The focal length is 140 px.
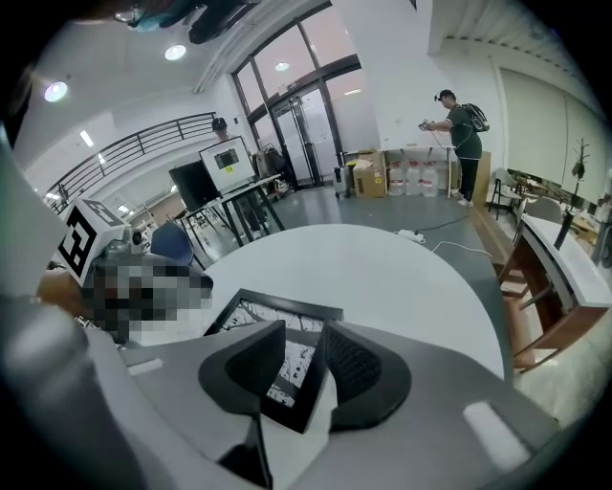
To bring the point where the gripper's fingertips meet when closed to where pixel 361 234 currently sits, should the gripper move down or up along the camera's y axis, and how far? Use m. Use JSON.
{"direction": "up", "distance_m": 0.082}

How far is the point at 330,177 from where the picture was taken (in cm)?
348.7

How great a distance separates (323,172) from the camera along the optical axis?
350.4 centimetres

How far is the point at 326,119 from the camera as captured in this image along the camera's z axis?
2.584 meters

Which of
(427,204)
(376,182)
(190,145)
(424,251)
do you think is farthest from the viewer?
(190,145)

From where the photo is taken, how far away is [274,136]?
3.411m

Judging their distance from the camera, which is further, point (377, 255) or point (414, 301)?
point (377, 255)

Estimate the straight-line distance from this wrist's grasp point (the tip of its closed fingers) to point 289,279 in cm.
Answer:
14.9

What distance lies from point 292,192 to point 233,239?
2.361m

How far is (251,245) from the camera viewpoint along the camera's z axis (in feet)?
1.172

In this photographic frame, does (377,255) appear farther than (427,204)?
No

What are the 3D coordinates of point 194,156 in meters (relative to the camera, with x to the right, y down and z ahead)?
(-3.614, -3.031, 3.548)

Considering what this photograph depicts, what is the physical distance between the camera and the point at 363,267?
0.730 feet

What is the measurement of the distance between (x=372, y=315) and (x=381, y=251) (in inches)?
4.48

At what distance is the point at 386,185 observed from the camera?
2.155 m

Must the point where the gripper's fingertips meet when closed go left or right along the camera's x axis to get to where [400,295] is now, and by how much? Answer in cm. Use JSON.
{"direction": "right", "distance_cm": 13.1}

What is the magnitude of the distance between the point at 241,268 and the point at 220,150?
1351mm

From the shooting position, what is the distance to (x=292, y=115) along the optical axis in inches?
111.69

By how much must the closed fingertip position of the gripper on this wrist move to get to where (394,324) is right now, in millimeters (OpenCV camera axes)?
(111, 35, 36)

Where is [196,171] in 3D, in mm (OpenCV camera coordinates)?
(-1121, -799, 1176)

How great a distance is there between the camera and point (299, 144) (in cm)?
326.0

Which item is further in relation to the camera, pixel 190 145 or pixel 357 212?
pixel 190 145

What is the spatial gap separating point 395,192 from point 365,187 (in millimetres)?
512

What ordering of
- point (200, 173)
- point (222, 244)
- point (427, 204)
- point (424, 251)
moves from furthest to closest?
point (222, 244) > point (427, 204) > point (200, 173) > point (424, 251)

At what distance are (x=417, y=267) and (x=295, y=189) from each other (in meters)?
4.360

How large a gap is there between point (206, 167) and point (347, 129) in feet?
9.743

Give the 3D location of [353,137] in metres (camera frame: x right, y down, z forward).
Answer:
(1.023, -2.408, 2.572)
